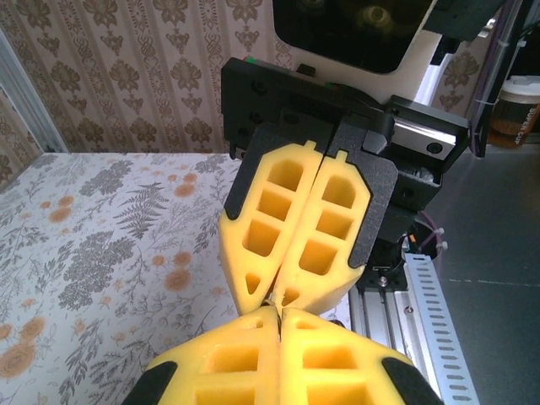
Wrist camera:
**Question:** Identify the one closer to the camera: the spot at (x=239, y=319) or the spot at (x=145, y=24). Answer in a sentence.
**Answer:** Depth-wise, of the spot at (x=239, y=319) and the spot at (x=145, y=24), the nearer is the spot at (x=239, y=319).

**Question:** Identify the one closer to the camera: the spot at (x=348, y=207) or the spot at (x=477, y=391). Answer in a sentence.
**Answer:** Depth-wise, of the spot at (x=348, y=207) and the spot at (x=477, y=391), the nearer is the spot at (x=348, y=207).

**Question:** Identify the one closer to the camera: the spot at (x=16, y=202) or the spot at (x=179, y=132). Answer in a sentence.
**Answer:** Depth-wise, of the spot at (x=16, y=202) and the spot at (x=179, y=132), the nearer is the spot at (x=16, y=202).

**Question:** I'd like the distance from the camera to the spot at (x=515, y=163). Use inches. Answer in a sentence.
**Answer:** The spot at (x=515, y=163) sits 26.5 inches from the camera.

**Question:** I need the actual distance from the spot at (x=16, y=202) to the spot at (x=179, y=132), not the on-screen one. Use inches. Answer in a sentence.
**Answer:** The Euclidean distance from the spot at (x=16, y=202) to the spot at (x=179, y=132) measures 14.5 inches.

